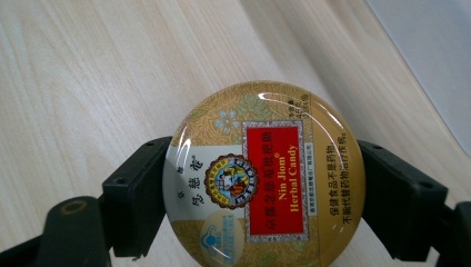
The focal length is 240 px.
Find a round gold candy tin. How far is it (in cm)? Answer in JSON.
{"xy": [263, 171], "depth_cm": 7.2}
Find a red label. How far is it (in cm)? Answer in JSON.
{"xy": [277, 211], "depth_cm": 7.1}
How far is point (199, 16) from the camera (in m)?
0.13
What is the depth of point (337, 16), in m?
0.13
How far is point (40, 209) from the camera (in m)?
0.12
